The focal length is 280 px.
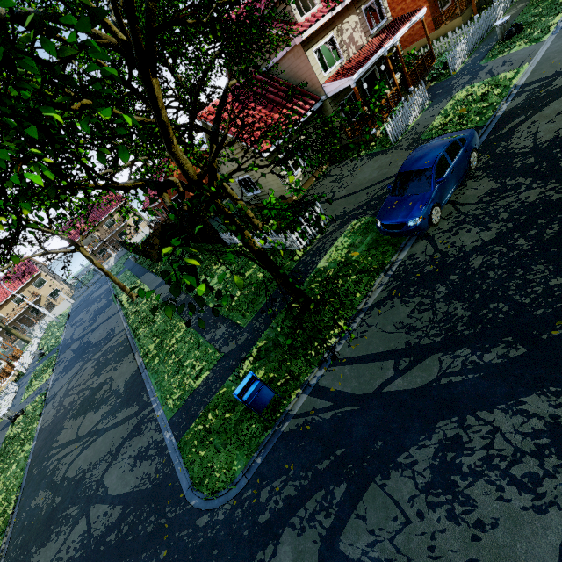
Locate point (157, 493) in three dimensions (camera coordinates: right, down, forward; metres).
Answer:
(-3.36, 5.78, 7.65)

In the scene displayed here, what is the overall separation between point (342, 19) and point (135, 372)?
22043 millimetres

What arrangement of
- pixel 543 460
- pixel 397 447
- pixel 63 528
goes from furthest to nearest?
pixel 63 528 > pixel 397 447 > pixel 543 460

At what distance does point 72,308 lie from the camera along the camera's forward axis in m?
41.8

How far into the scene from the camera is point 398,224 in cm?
855

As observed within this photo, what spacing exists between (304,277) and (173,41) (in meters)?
9.65

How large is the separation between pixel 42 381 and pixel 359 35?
110 feet

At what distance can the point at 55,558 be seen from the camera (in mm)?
8188

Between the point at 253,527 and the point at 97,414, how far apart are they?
35.6 ft

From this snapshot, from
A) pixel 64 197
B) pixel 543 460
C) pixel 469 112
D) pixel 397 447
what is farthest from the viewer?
pixel 469 112

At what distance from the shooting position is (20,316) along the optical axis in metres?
50.3

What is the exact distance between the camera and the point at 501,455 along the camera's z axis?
4.25 meters

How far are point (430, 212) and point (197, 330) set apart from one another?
10.3 metres

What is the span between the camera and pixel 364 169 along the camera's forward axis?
14273 millimetres

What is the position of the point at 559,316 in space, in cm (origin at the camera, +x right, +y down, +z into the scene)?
(502, 64, 505)

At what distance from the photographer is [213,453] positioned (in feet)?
24.4

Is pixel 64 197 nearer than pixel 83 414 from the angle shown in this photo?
Yes

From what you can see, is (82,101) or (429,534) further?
(82,101)

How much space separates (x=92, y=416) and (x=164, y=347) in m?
4.45

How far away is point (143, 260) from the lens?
111 feet

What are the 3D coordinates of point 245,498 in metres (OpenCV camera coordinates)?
(-0.77, 4.73, 6.11)

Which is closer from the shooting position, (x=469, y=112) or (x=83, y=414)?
(x=469, y=112)

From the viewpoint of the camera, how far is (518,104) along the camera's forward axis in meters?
10.6
